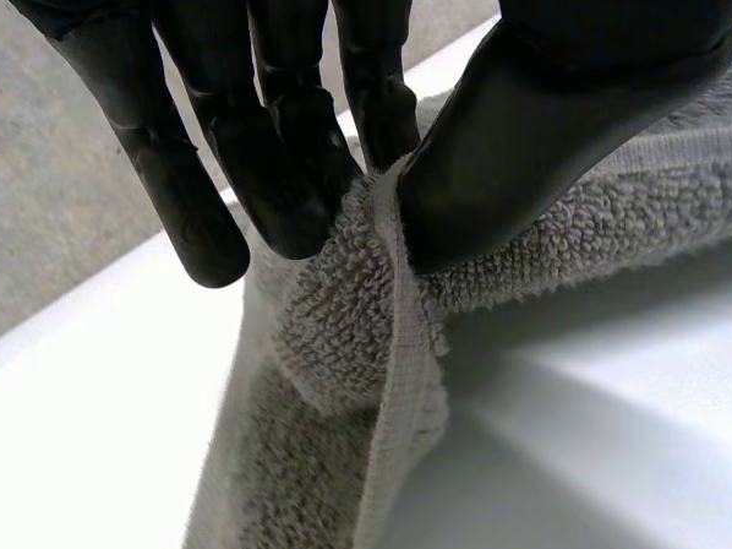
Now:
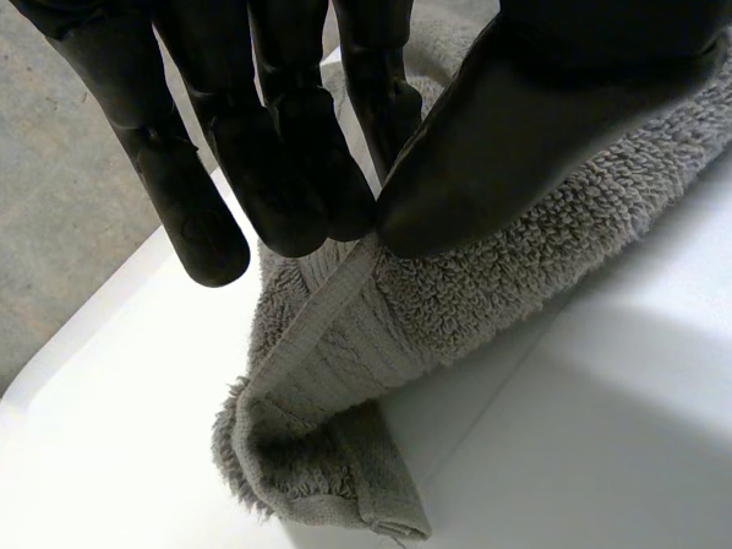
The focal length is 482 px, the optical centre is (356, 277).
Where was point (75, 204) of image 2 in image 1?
[17, 231]
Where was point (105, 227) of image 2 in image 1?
[45, 260]
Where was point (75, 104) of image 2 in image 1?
[40, 133]
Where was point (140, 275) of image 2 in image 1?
[64, 318]
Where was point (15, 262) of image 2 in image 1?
out of view
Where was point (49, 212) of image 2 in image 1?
out of view
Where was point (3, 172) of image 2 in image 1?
out of view
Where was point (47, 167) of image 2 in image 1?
out of view
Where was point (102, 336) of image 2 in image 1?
[0, 381]
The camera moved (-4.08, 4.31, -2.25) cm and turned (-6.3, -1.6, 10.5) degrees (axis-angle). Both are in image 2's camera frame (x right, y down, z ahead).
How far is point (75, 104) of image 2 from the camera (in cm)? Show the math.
In image 1: (40, 133)
Lens distortion: small
Corrected for the turn = (40, 133) rotated by (6.3, 1.6, -10.5) degrees = (23, 138)
Shift in x = 23 - 75 = -52 px
Pixels from centre = 23 - 356 = -333 px
Depth = (focal length * move right - pixels from centre * move ahead) / shift = (482 * (-4.08) - (-333) * (-2.25)) / (-52) = (-1966.56 - 749.25) / (-52) = -2715.81 / (-52) = 52.2 cm
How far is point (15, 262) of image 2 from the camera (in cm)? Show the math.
In image 1: out of view, so can't triangulate
Depth by eye ≈ 52.6 cm
